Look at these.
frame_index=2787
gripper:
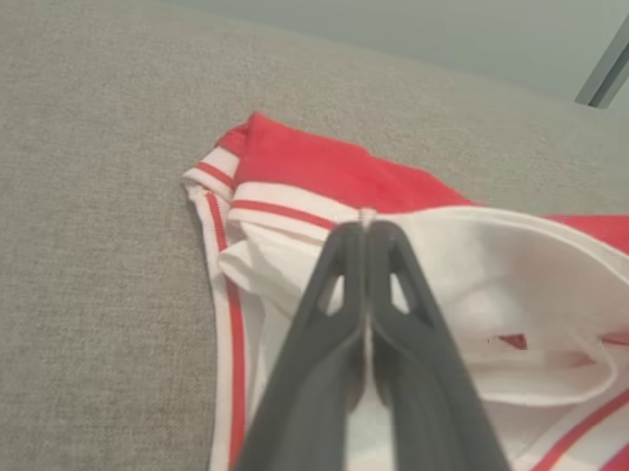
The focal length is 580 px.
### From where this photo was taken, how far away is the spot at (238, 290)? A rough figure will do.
19 centimetres

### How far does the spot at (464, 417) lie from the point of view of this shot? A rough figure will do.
7 centimetres

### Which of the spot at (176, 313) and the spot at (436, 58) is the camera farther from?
The spot at (436, 58)

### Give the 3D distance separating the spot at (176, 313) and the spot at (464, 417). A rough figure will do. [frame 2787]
13 centimetres

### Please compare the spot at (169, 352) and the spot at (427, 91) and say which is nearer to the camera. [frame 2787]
The spot at (169, 352)

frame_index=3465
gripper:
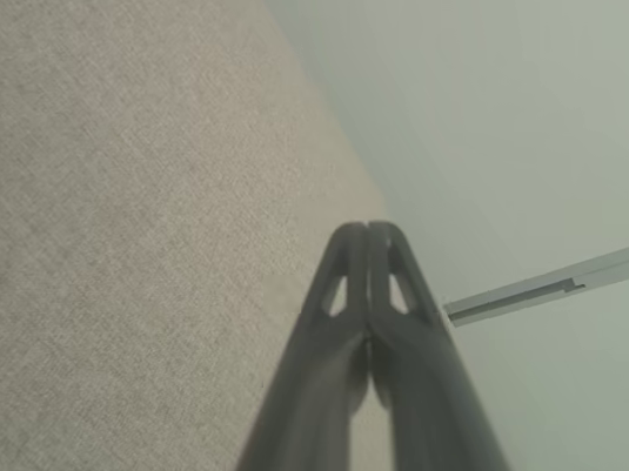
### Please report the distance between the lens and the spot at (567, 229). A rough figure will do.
90 centimetres

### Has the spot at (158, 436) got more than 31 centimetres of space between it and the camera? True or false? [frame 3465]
False

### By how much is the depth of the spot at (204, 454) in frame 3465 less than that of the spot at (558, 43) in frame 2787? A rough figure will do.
49 centimetres

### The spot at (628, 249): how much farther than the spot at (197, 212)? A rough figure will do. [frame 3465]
63 centimetres

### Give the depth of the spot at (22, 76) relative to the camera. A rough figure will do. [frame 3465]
21 centimetres

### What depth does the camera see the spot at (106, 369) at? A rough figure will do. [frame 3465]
20 centimetres

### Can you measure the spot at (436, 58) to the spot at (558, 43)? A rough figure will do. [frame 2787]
17 centimetres

